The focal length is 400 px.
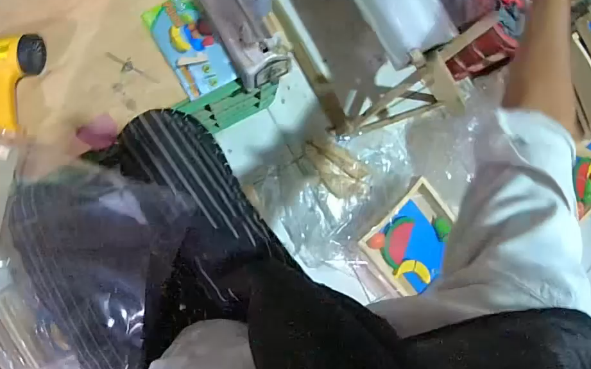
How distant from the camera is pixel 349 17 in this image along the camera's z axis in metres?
0.970

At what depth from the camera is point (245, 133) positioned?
913 mm

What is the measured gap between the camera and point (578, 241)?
0.237 meters

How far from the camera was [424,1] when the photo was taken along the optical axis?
0.626 metres

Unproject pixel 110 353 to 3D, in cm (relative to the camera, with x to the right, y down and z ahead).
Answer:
(-23.8, 23.0, 45.0)

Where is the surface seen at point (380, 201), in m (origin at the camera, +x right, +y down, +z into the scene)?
(0.193, 0.039, 0.882)

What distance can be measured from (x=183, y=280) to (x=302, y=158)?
19.10 inches

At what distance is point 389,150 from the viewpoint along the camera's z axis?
3.069ft

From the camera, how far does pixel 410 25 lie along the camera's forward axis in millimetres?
638

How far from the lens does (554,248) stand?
0.218 meters

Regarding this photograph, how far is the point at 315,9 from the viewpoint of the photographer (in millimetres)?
989

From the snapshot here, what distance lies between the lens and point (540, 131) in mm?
316

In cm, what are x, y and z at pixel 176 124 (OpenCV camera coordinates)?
(-16.5, -8.4, 52.9)
